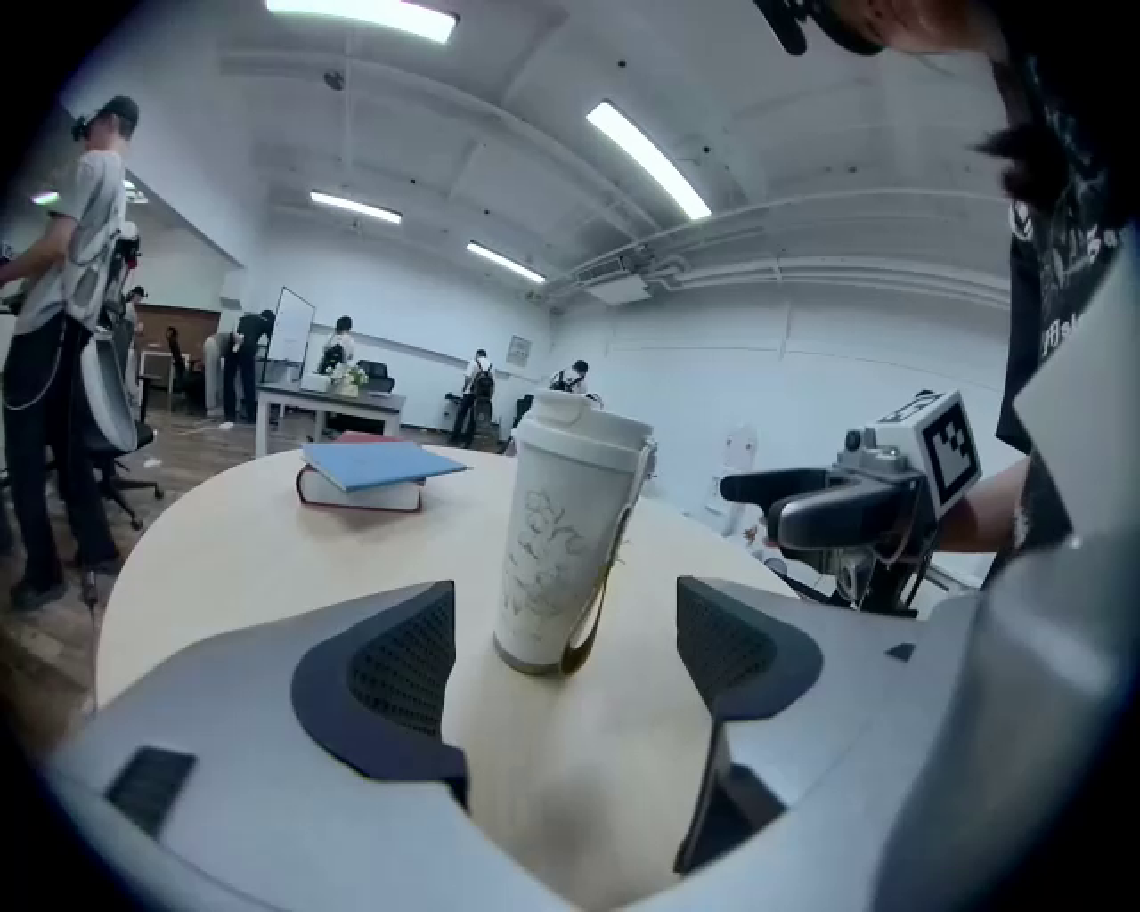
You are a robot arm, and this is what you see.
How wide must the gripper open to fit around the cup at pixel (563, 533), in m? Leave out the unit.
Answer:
0.068
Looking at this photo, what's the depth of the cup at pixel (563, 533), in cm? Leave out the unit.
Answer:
14.5
